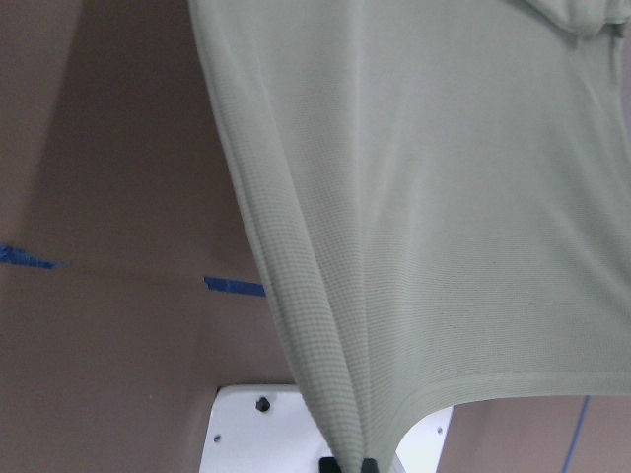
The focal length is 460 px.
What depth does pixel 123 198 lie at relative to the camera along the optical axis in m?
0.315

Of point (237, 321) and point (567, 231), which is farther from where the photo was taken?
point (567, 231)

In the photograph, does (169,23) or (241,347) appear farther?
(241,347)

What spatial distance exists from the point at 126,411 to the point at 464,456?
0.350 m

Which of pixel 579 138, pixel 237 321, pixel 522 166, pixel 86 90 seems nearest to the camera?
pixel 86 90

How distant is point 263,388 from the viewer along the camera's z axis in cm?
37.8

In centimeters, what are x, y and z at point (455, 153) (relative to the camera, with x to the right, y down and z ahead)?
(11.8, -7.3, 39.1)

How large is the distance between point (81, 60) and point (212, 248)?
151 mm

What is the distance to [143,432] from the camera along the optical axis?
1.139 feet

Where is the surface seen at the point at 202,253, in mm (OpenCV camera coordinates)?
(-85, 11, 345)

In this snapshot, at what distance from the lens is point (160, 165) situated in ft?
1.058

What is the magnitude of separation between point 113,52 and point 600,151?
18.26 inches

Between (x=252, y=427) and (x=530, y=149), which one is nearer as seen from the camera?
(x=252, y=427)

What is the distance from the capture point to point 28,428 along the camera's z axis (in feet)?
1.016

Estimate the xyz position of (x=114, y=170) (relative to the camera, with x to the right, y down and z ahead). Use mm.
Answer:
(-136, -46, 310)

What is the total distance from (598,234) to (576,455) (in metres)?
0.309

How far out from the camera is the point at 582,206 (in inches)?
17.83

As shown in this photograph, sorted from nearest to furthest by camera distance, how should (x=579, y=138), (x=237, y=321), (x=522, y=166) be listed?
(x=237, y=321)
(x=522, y=166)
(x=579, y=138)

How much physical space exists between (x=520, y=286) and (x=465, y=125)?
148 mm

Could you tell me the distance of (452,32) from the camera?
40.0cm

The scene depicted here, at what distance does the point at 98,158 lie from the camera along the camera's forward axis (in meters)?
0.304

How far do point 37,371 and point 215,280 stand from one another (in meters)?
0.132

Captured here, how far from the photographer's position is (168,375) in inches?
13.73
